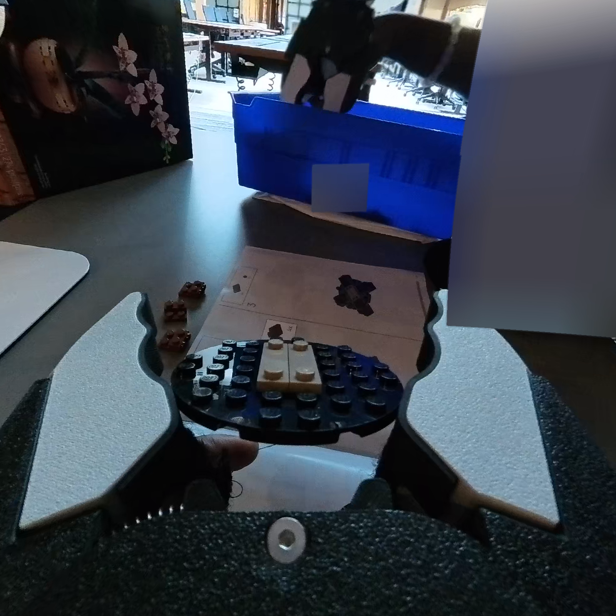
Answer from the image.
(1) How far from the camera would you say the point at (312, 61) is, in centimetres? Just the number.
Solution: 37.8
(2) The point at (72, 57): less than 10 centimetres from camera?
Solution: no
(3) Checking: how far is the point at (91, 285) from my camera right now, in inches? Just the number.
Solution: 10.1
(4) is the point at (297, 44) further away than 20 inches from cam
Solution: no
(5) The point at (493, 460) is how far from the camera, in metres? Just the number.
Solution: 0.066
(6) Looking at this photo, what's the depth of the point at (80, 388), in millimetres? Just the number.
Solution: 77
